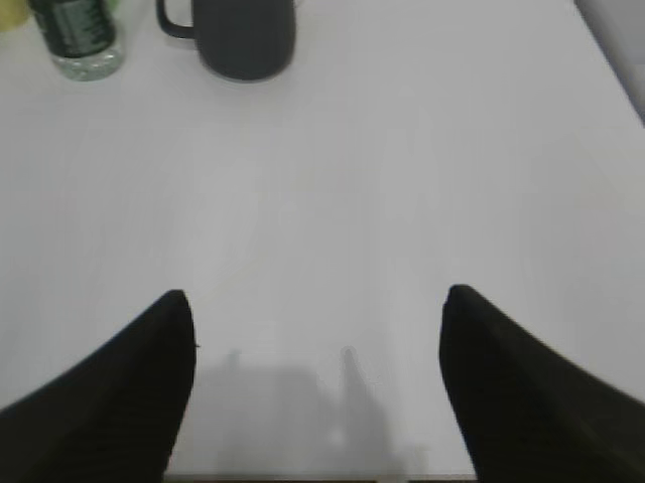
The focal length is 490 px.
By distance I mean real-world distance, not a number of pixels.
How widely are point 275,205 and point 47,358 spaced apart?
0.167 m

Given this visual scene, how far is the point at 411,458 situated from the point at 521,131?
27.2 centimetres

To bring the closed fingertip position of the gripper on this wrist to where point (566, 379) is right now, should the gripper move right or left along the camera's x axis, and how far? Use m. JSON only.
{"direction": "right", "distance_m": 0.039}

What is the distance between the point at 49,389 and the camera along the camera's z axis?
0.257 feet

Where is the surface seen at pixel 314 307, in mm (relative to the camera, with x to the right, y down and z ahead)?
(-6, 53, 308)

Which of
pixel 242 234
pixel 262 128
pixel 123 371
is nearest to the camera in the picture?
pixel 123 371

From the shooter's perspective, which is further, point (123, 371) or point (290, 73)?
point (290, 73)

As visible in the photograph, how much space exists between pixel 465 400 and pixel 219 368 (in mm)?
205

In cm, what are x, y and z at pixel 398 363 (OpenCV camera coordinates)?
(4.3, 8.2, 29.0)

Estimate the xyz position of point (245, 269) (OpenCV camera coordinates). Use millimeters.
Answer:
(-52, 30, 322)

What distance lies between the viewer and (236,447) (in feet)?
0.856

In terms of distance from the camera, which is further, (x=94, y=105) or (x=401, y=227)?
(x=94, y=105)

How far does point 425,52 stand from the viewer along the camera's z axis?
46.5cm

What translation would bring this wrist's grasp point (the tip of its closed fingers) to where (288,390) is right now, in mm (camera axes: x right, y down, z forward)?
(-19, 69, 157)

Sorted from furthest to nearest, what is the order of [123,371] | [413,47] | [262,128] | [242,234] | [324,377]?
1. [413,47]
2. [262,128]
3. [242,234]
4. [324,377]
5. [123,371]

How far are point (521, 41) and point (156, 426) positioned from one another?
0.491 metres

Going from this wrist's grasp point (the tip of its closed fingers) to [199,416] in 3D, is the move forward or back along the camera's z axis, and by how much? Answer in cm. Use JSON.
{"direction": "forward", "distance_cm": 14.8}

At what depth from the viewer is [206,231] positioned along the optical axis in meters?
0.338

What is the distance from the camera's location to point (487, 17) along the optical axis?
50.1 centimetres

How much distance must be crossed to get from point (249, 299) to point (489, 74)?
300 millimetres

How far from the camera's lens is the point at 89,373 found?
0.270ft

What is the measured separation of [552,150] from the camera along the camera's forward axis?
1.300 feet

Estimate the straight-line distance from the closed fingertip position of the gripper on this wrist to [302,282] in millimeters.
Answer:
198

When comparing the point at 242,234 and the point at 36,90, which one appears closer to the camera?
the point at 242,234

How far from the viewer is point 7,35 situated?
17.90 inches

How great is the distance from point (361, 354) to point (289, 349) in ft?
0.139

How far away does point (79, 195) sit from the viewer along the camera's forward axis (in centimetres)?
35.1
